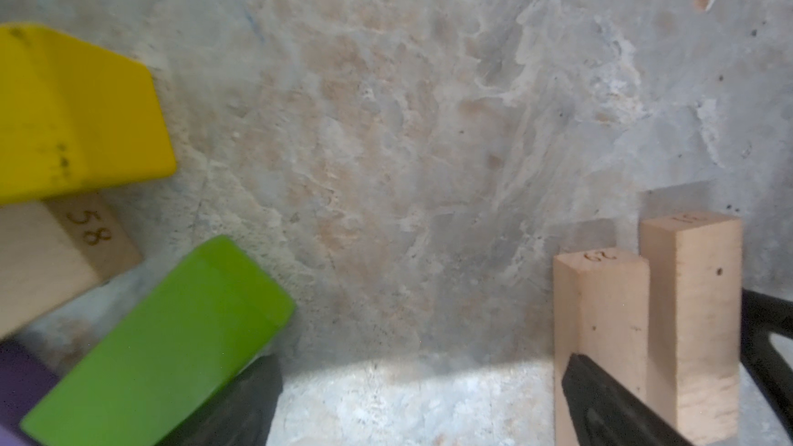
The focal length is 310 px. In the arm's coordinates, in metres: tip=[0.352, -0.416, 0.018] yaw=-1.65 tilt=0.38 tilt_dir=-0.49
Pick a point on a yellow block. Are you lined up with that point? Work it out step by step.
Yellow block: at (71, 113)
Where the gripper would land: (415, 353)
Gap right in the image ≈ -0.071 m
Gap up in the image ≈ 0.070 m
Image right, in the arm's axes = (cos(yaw), sin(yaw)) = (cos(-1.65), sin(-1.65)) = (-0.079, -0.997)
Image up, in the arm's axes = (-sin(yaw), cos(yaw)) = (0.997, -0.079)
Move = gap right * image right + gap up * image up = -0.071 * (-0.079, -0.997) + 0.070 * (0.997, -0.079) = (0.075, 0.065) m
New position = tip + move = (0.352, -0.416) + (0.075, 0.065) = (0.427, -0.351) m
Length of the move = sqrt(0.075^2 + 0.065^2) = 0.099 m
Lined up (within 0.02 m)? 0.099 >= 0.02, so no
